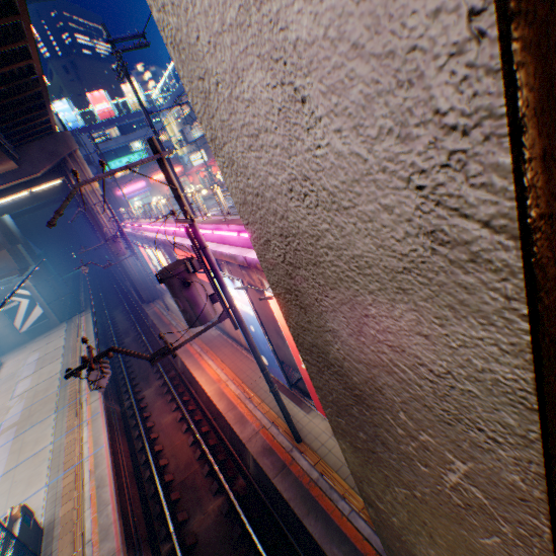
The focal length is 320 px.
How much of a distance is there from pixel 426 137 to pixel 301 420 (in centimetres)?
1214

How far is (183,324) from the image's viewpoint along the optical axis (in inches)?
909

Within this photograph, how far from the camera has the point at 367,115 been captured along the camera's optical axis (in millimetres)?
906

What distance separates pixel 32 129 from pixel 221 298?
74.0ft

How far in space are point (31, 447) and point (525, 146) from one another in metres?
22.2

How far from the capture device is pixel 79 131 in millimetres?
51862

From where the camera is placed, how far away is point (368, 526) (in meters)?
8.04

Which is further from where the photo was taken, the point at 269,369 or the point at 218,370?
the point at 218,370

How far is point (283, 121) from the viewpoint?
47.6 inches

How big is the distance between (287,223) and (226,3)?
34.1 inches

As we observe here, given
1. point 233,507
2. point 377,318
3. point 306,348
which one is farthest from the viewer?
point 233,507

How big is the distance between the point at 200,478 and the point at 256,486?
278 centimetres

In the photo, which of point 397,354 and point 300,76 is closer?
point 300,76

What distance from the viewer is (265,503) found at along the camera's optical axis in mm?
11018

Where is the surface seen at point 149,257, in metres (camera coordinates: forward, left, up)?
(25.74, 10.16, 1.64)

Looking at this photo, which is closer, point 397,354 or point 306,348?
point 397,354

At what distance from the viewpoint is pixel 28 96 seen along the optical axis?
17442 mm

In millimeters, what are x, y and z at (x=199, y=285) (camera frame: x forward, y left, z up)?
(8067, 1954, -164)

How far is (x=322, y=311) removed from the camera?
175 centimetres

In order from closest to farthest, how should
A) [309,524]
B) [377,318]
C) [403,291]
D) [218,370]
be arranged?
[403,291] → [377,318] → [309,524] → [218,370]

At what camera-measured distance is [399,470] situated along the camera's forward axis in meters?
2.00

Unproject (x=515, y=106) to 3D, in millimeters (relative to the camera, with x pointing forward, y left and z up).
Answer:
(661, -497, 358)

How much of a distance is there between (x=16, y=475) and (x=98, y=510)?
258 inches
